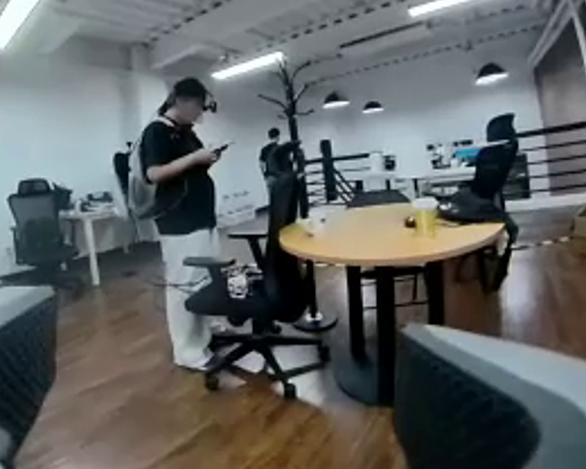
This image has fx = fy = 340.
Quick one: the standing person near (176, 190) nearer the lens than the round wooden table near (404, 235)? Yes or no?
no
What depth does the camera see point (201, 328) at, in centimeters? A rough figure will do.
183
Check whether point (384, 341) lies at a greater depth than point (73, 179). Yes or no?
no
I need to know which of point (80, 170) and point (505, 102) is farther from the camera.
point (505, 102)
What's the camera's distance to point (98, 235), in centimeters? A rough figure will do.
390
